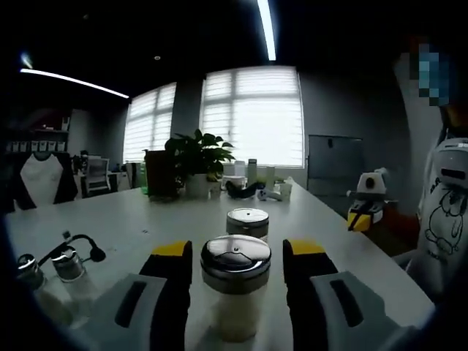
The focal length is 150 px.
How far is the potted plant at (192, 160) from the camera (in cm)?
80.9
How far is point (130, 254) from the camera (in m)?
0.225
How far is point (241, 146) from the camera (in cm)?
246.1
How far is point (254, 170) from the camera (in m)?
1.081
